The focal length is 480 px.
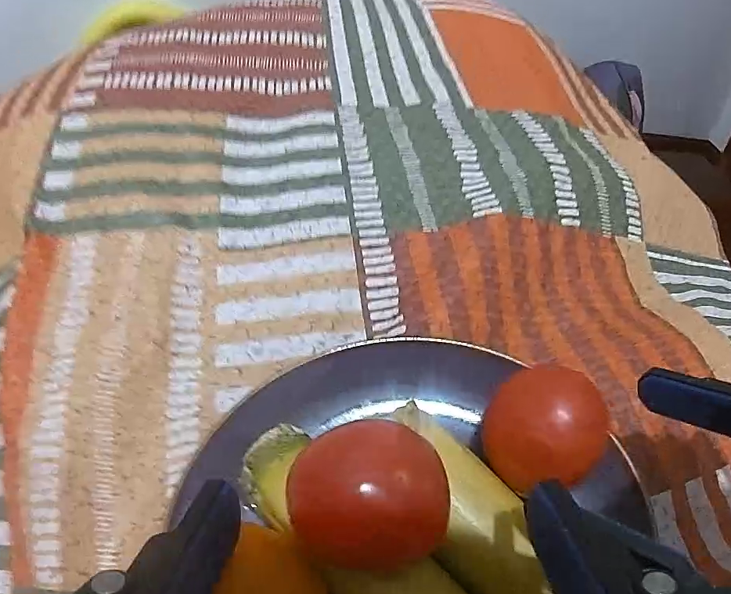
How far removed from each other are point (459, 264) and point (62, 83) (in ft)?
1.069

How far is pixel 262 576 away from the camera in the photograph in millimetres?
111

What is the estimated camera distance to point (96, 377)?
19.6 cm

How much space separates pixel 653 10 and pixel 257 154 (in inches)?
60.60

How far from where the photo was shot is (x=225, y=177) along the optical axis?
0.286 meters

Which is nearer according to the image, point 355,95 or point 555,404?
point 555,404

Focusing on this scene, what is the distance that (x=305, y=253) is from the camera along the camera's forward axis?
0.861 ft

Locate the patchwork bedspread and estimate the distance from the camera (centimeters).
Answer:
[268, 208], 28.0 centimeters

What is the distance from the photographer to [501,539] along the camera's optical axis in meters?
0.138

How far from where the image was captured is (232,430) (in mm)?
178

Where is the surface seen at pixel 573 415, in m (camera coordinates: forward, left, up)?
(0.152, -0.072, -0.040)

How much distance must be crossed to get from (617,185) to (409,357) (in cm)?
23.5

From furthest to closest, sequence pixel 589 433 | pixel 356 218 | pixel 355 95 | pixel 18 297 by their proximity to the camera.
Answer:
pixel 355 95 > pixel 356 218 > pixel 18 297 > pixel 589 433

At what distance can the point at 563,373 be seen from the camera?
161 mm

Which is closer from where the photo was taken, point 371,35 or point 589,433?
point 589,433

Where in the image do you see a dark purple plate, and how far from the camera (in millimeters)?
(384,365), 199 millimeters

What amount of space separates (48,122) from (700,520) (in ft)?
1.483

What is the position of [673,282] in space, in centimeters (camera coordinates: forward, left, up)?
(30.4, -22.7, 1.8)

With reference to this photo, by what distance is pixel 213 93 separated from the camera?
0.319m
